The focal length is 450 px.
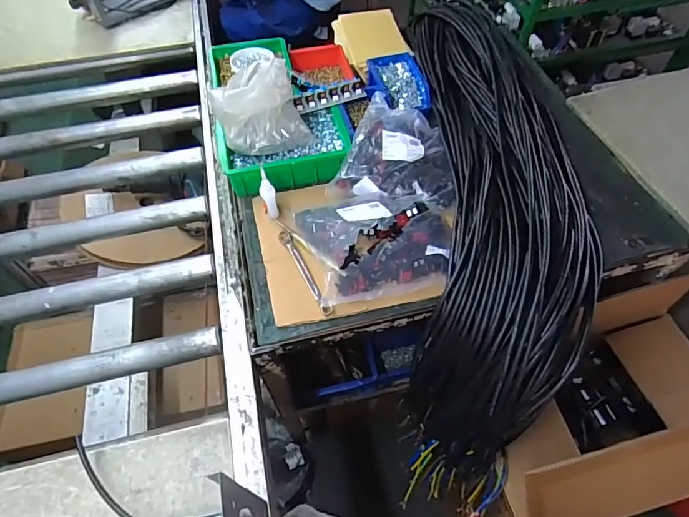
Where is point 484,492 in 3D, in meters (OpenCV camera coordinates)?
(0.250, 0.417, 0.799)

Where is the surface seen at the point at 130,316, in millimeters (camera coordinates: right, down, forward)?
(-488, 133, 1022)

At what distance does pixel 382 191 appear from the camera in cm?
84.3

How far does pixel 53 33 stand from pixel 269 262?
108.3 cm

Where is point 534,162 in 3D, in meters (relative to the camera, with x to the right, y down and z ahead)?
(0.352, -0.179, 0.830)

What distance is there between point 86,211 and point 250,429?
2.763ft

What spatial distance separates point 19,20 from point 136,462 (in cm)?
137.9

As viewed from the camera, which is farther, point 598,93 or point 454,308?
point 598,93

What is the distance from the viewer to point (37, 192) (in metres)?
1.000

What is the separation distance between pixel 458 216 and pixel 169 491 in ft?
1.987

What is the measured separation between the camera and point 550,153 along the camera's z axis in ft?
2.903

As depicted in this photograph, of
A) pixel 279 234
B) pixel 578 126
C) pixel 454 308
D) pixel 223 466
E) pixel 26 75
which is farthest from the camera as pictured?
pixel 26 75

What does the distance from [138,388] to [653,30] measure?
2.037 m

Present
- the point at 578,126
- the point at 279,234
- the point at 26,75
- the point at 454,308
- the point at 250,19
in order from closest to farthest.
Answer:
the point at 454,308 < the point at 279,234 < the point at 578,126 < the point at 26,75 < the point at 250,19

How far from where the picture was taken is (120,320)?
1.019 m

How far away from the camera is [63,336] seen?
4.112 feet

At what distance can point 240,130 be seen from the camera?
0.834 meters

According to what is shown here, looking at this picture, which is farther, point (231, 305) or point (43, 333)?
point (43, 333)

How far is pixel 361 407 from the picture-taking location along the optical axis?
135.5 cm

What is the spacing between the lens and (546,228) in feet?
2.455

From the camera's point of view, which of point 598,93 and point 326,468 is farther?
point 326,468

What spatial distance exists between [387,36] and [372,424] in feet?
3.548

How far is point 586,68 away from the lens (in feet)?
5.366
